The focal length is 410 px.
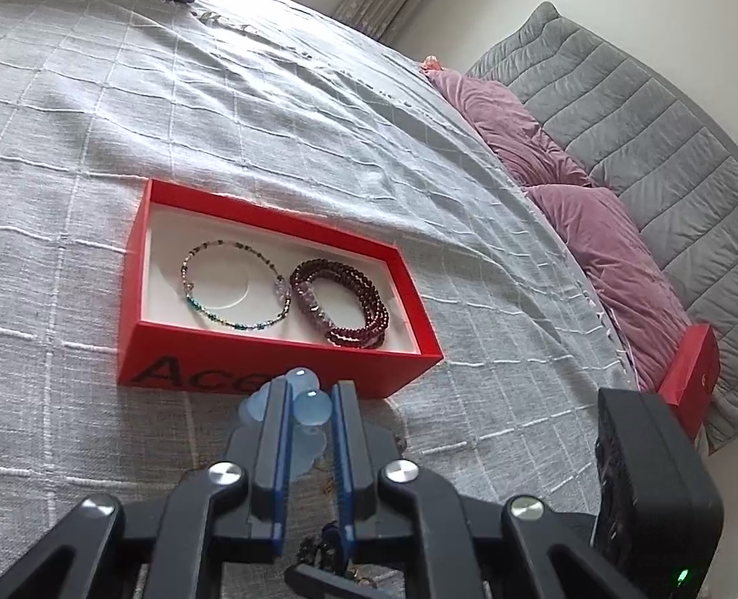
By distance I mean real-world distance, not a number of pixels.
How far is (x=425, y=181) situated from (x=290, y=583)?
532 millimetres

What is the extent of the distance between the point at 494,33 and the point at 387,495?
2292 millimetres

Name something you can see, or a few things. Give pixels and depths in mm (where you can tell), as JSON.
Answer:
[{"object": "thin multicoloured bracelet", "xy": [234, 285]}, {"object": "red box", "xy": [274, 352], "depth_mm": 181}, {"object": "dark red coiled bracelet", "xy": [345, 305]}]

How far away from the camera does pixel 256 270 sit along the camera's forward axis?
0.222 m

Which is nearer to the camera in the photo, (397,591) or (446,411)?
(397,591)

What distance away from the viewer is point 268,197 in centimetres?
31.9

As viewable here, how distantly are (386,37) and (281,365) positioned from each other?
2606mm

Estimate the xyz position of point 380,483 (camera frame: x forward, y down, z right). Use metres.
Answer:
(0.075, 0.036, 0.003)

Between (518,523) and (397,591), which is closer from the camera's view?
(518,523)

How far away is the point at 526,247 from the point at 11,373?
72.1cm

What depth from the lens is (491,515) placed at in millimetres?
71

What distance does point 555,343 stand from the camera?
0.496 m

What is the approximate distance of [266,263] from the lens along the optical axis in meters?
0.228

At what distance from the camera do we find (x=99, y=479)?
13.9 cm

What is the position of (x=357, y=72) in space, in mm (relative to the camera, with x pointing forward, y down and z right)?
(835, -513, -13)

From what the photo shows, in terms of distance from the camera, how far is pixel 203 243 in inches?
8.08

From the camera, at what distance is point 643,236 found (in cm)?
103.4
